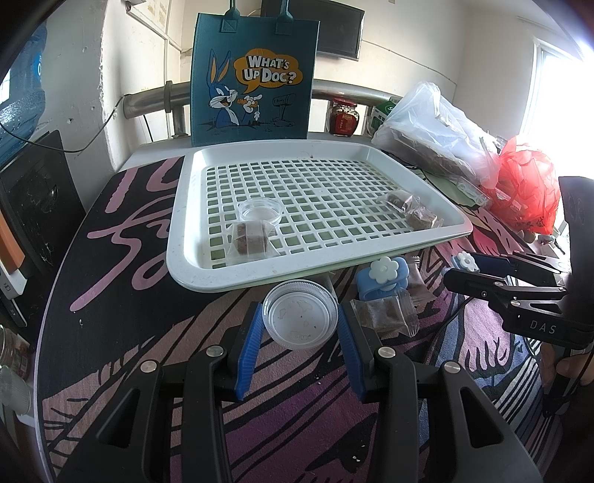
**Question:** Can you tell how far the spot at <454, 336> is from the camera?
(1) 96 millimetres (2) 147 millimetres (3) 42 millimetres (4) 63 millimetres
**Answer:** (2)

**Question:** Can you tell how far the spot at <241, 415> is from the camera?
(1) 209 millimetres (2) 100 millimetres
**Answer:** (2)

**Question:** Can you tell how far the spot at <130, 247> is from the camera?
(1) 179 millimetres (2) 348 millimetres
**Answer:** (1)

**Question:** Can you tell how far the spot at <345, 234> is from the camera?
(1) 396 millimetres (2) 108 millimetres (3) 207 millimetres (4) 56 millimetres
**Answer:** (3)

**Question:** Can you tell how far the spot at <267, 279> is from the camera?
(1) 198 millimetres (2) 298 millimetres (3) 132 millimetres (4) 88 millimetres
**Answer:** (3)

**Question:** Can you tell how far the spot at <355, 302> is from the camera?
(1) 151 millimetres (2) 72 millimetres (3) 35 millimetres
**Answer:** (1)

